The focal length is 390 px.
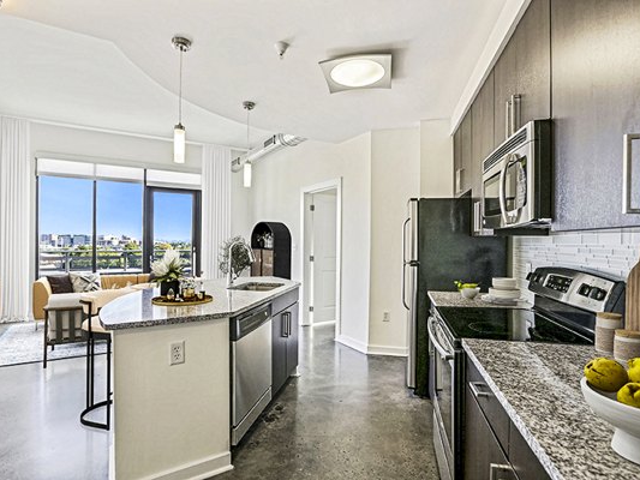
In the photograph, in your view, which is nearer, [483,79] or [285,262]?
[483,79]

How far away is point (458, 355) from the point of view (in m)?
1.75

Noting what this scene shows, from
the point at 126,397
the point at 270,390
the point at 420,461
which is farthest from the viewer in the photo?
the point at 270,390

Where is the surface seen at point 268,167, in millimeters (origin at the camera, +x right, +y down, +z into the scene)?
(-951, -1337, 7124)

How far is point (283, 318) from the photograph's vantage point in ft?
10.9

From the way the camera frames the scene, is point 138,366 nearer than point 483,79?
Yes

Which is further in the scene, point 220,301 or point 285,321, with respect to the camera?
point 285,321

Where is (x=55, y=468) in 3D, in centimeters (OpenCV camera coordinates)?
(-152, 132, 223)

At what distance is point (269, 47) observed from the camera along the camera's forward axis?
2.56 metres

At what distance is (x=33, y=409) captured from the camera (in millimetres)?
2967

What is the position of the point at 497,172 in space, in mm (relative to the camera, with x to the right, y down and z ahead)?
(913, -348, 1989)

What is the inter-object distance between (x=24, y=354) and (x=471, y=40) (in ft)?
17.4

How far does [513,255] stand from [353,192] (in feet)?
7.37

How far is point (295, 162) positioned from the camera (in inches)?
246

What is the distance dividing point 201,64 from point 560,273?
271cm

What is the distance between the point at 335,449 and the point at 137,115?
17.4 ft

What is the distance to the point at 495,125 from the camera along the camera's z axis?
2.30 metres

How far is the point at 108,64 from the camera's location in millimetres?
3985

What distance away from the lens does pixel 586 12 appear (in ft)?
4.07

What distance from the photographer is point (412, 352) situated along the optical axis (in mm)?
3361

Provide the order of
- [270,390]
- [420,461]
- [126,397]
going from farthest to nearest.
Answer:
[270,390], [420,461], [126,397]

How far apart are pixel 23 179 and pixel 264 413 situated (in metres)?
5.68

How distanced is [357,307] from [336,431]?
87.2 inches
